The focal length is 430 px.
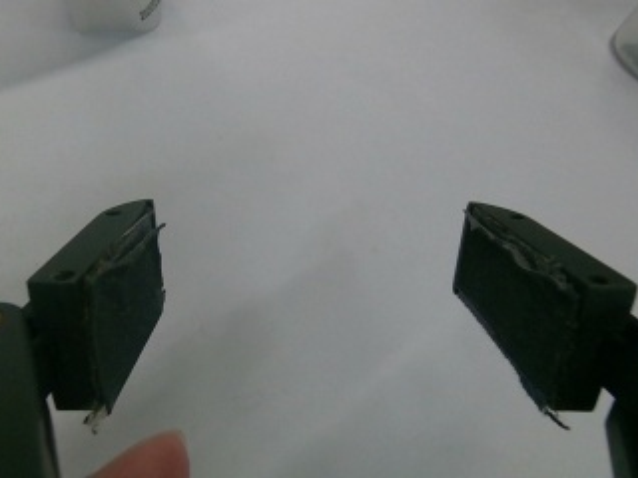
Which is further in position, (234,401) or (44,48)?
(44,48)

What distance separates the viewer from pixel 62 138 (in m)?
0.162

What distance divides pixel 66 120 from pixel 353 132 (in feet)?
0.404

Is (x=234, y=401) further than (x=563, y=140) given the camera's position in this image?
No

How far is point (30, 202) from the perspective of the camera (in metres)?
0.146

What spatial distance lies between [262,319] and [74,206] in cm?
7.9

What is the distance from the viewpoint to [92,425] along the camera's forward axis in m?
0.112

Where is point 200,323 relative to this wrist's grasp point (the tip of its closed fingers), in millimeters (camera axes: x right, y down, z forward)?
(-34, 32, 30)

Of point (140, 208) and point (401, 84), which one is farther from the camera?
point (401, 84)

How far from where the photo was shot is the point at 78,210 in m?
0.149

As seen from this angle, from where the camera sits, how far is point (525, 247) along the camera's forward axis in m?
0.086

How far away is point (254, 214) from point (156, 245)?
0.242 feet

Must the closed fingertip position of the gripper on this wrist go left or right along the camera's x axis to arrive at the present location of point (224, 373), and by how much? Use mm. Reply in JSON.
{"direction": "left", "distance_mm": 25}

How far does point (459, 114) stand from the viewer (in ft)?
0.743

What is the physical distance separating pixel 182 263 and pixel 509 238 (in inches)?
4.06

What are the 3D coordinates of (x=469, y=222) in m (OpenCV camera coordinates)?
(0.033, -0.004, 0.100)

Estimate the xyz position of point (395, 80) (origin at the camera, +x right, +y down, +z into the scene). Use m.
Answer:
(0.040, -0.083, 0.230)

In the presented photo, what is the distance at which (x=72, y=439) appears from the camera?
112 mm

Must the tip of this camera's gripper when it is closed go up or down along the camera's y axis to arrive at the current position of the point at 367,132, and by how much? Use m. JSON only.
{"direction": "up", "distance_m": 0.045}

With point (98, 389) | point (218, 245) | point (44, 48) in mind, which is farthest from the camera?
point (44, 48)

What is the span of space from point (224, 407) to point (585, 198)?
7.47 inches

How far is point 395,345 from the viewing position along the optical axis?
0.151m

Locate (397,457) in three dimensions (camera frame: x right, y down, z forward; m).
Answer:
(0.023, 0.066, 0.132)

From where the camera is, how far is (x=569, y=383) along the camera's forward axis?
0.078 meters

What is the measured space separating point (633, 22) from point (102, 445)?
36.2 cm

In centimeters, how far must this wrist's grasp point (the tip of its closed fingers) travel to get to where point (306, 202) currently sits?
6.7

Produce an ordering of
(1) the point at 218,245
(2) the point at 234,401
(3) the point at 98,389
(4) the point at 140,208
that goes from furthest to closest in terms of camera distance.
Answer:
(1) the point at 218,245
(2) the point at 234,401
(4) the point at 140,208
(3) the point at 98,389
